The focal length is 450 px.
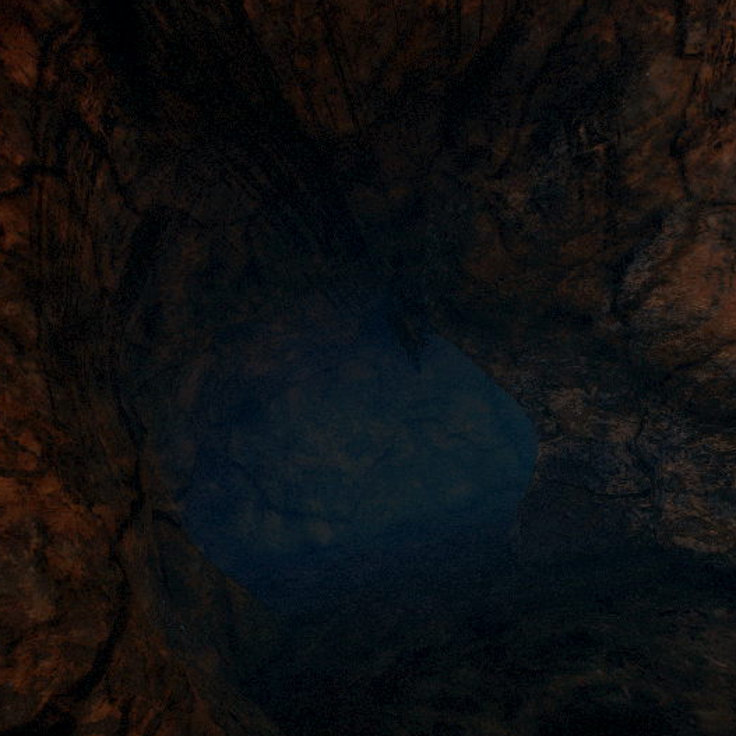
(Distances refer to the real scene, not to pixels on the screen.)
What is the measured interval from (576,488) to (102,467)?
5585mm

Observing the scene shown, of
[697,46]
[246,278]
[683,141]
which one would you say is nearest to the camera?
[697,46]

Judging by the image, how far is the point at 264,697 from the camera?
12.9 ft

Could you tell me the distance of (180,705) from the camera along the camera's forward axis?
2000 mm

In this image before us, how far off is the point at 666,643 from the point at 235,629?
3862 millimetres

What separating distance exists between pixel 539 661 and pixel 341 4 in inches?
179

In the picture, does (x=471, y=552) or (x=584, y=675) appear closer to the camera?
(x=584, y=675)

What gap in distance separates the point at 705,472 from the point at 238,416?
28.0 feet

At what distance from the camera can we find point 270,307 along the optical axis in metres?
7.42

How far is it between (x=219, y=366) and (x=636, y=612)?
698 centimetres

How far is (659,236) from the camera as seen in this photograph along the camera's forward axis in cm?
426

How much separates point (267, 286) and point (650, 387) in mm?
5092

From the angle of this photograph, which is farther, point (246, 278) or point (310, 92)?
point (246, 278)

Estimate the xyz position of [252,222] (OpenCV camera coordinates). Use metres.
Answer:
(-1.48, -1.82, 5.61)

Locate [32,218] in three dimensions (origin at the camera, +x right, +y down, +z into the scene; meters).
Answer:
(-1.85, -0.82, 2.38)

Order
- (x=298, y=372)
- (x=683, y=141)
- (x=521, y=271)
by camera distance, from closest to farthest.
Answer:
1. (x=683, y=141)
2. (x=521, y=271)
3. (x=298, y=372)

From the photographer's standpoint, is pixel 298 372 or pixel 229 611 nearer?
pixel 229 611

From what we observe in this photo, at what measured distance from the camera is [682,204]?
414cm

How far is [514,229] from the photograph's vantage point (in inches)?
190

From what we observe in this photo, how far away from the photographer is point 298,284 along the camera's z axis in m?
7.05

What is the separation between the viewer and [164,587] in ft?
13.7

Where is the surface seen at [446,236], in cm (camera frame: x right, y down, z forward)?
(94, -161, 569)

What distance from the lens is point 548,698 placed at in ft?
9.03
